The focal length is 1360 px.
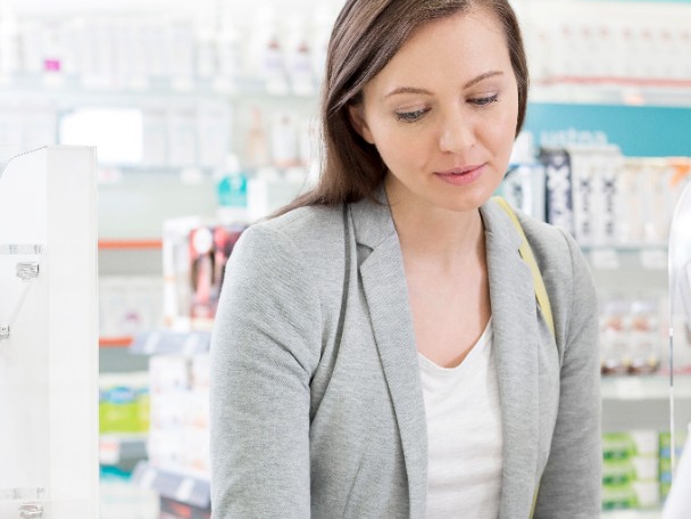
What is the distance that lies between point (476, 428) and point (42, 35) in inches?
166

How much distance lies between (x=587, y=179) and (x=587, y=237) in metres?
0.24

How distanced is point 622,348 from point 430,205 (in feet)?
11.7

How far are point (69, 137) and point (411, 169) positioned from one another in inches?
160

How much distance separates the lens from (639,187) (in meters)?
5.65

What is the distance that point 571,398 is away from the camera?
2.12m

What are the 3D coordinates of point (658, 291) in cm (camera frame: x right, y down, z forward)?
(132, 14, 570)

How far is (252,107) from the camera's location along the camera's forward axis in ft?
20.5

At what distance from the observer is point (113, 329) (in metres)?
5.76

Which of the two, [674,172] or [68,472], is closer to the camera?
[68,472]

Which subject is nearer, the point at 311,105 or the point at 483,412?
the point at 483,412

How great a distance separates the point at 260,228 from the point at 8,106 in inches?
160

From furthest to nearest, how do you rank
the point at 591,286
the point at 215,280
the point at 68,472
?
the point at 215,280, the point at 591,286, the point at 68,472

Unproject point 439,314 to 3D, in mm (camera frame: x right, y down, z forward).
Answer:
(142, 84, 2055)

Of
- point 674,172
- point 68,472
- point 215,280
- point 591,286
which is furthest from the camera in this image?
point 674,172

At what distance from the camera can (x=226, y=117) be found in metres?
6.03

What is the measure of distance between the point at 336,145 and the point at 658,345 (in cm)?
373

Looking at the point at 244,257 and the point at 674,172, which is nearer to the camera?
the point at 244,257

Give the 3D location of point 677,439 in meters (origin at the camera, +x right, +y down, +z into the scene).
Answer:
(0.47, 0.26, 1.92)

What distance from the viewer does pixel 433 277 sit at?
2081 mm

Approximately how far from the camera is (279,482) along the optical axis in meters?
1.80

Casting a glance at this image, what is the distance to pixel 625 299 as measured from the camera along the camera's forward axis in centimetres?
554

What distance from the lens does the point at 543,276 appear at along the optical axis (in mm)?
2184
